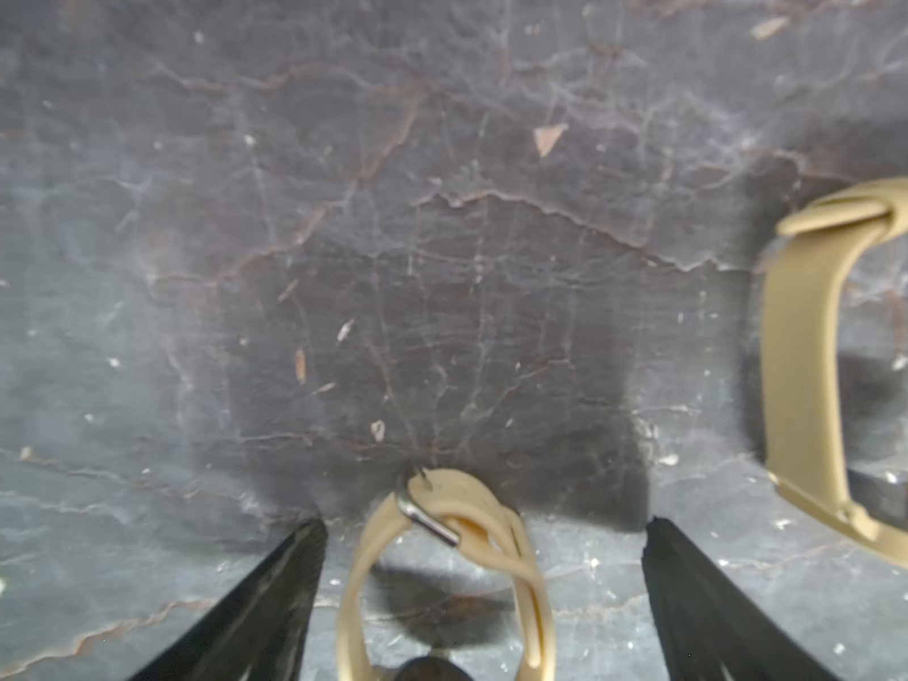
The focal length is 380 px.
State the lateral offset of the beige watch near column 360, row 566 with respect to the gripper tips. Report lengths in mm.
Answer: 27 millimeters left, approximately.
